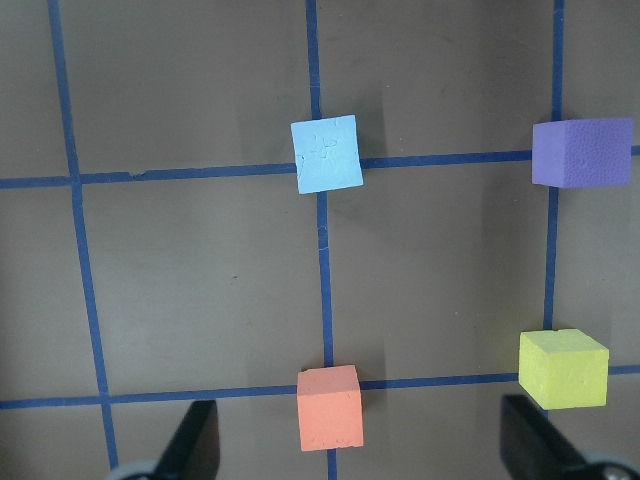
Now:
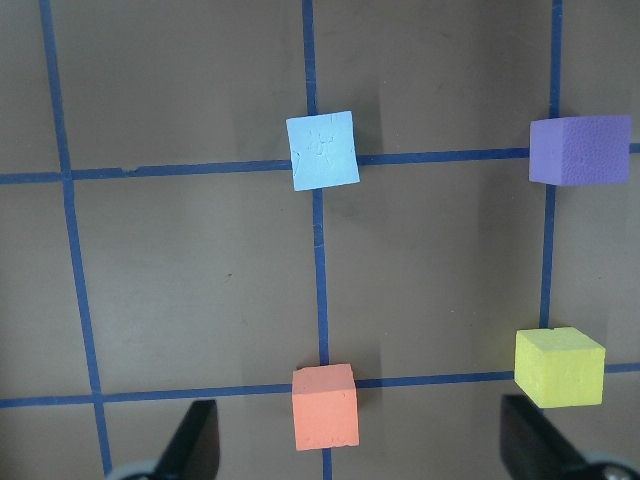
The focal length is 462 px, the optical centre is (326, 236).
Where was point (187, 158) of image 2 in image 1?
[193, 162]
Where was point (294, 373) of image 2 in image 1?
[299, 374]
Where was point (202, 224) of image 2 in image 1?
[208, 227]
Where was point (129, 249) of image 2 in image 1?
[136, 252]
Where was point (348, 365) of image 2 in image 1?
[353, 366]
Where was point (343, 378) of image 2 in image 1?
[348, 379]
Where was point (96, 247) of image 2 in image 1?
[104, 250]
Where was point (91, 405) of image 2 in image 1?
[99, 406]
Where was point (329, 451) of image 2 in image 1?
[334, 452]
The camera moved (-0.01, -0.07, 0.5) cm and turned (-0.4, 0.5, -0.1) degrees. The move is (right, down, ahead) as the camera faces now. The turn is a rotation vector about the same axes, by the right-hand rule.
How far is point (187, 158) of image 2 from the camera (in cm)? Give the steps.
In image 1: (193, 162)
Lens distortion: small
With the camera's turn undone = (193, 162) rotated by (0.4, -0.5, 0.1) degrees = (189, 158)
Disparity in x = 189 - 187 = 2 px, too small to triangulate
Depth ≈ 45.5 cm
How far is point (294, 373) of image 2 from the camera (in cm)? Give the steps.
In image 1: (299, 374)
Lens distortion: small
With the camera's turn undone = (299, 374) rotated by (0.4, -0.5, 0.1) degrees = (295, 371)
Disparity in y = 371 - 373 = -2 px, too small to triangulate
Depth ≈ 48.8 cm
